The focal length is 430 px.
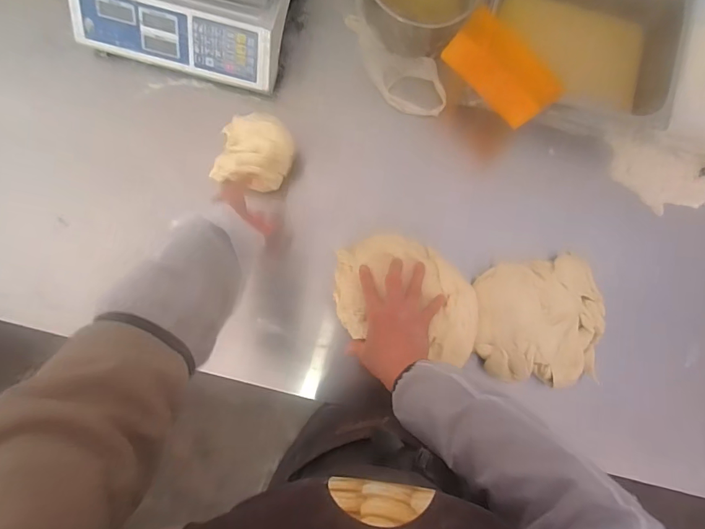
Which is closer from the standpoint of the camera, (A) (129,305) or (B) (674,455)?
(A) (129,305)

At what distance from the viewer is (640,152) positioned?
28.68 inches

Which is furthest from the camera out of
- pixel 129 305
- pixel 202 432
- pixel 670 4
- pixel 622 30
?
pixel 202 432

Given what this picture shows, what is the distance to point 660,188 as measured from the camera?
719 mm

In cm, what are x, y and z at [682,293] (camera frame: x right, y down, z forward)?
(58.3, 5.2, 69.9)

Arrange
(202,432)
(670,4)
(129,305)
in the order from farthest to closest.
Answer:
(202,432) → (670,4) → (129,305)

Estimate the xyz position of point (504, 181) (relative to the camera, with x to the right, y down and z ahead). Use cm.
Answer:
(30.9, -16.6, 83.8)

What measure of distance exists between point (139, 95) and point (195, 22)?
6.96 inches

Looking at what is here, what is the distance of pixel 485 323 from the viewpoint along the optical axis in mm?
689

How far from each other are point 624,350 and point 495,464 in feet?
1.704

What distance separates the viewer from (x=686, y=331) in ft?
2.260

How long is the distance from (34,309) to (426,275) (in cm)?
70.1

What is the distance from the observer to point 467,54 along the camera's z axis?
0.655 m

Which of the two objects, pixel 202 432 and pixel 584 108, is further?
pixel 202 432

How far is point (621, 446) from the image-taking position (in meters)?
0.732

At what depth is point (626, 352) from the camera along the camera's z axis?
0.738 metres

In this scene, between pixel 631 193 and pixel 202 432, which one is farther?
pixel 202 432

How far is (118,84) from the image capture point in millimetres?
821

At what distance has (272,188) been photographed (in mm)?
731

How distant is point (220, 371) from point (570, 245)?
0.825 m

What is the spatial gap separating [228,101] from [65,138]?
31.5 cm

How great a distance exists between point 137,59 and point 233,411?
1.112 m

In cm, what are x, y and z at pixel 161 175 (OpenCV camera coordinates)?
(-33.4, -15.8, 81.4)
